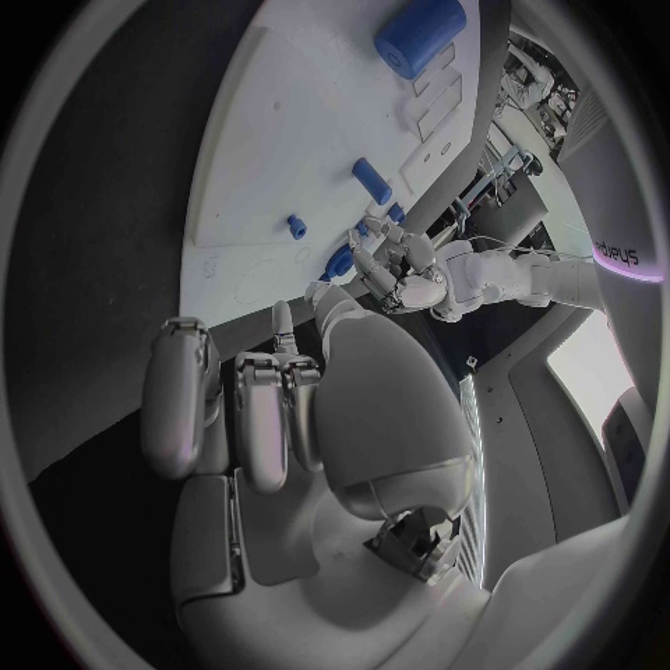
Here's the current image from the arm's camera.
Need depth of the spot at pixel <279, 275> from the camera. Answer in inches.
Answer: ~8.6 in.
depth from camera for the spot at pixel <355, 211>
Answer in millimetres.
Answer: ~212 mm.
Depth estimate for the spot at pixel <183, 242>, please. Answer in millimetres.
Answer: ~99 mm.
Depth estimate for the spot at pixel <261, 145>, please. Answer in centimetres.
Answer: ~7.6 cm.
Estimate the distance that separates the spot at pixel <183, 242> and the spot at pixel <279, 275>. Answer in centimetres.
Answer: ~12.5 cm.
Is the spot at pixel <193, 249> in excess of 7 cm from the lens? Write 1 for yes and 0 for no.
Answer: 1
